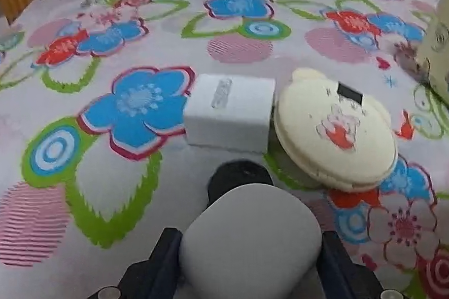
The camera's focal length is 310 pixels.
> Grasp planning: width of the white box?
~4.5 cm
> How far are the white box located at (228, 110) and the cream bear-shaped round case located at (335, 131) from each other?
~5.6 cm
